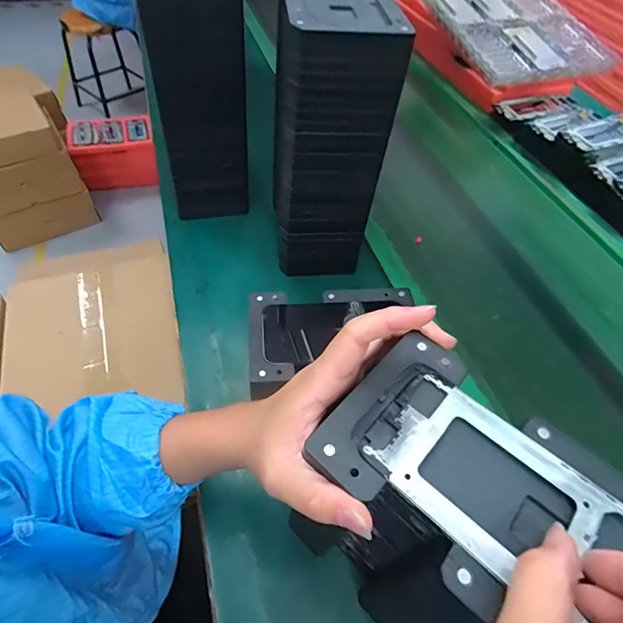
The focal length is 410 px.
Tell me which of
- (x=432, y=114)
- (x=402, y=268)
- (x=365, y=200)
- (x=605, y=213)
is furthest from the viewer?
(x=432, y=114)

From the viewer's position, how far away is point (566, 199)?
781 millimetres

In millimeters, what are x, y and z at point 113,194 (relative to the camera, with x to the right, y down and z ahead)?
(-951, -562, 1878)

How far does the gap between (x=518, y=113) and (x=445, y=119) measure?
0.147 m

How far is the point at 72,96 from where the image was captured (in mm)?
2283

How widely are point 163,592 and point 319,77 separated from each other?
0.546 m

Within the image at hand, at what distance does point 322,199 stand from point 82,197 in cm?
148.7

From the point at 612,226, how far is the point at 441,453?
2.313 feet

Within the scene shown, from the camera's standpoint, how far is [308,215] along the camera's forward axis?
0.505 meters

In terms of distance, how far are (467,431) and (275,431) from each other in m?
0.113

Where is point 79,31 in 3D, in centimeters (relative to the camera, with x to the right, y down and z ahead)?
(-118.3, -142.5, 196.2)

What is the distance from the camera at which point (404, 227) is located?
671 mm

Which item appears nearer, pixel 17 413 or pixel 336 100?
pixel 17 413

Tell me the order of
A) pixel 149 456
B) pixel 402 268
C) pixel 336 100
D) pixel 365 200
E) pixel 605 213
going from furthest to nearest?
pixel 605 213
pixel 402 268
pixel 365 200
pixel 336 100
pixel 149 456

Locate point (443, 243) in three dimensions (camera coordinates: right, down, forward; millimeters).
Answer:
(218, -114, 682)

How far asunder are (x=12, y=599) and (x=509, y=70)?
1.068 metres

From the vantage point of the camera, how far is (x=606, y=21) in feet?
6.008

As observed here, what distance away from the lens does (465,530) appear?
20.7 cm

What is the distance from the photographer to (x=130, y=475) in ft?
0.997

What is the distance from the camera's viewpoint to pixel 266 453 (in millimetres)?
247

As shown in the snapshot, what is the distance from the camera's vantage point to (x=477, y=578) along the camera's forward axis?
195 millimetres

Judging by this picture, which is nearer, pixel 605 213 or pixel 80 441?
pixel 80 441

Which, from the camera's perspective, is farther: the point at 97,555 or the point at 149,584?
the point at 149,584
